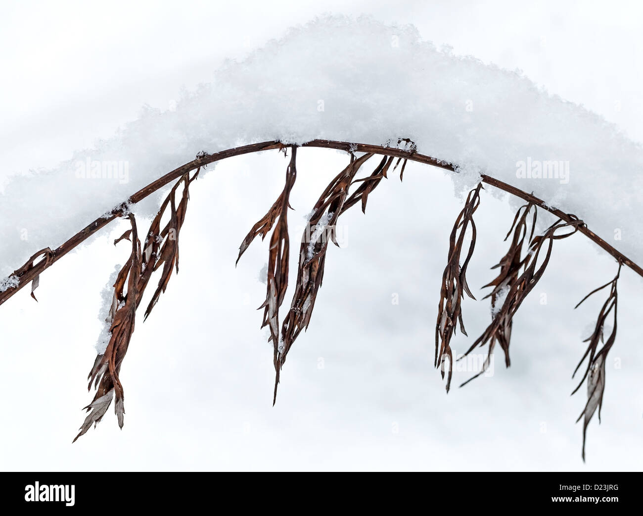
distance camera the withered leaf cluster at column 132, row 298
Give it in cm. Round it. 17 cm.
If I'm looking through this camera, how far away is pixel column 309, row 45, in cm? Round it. 17 cm.
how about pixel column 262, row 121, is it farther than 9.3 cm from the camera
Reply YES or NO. YES.
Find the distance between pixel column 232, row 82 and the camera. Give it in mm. 168 mm.
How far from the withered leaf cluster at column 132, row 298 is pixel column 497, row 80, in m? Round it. 0.13 m.
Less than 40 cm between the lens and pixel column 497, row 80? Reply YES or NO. YES.
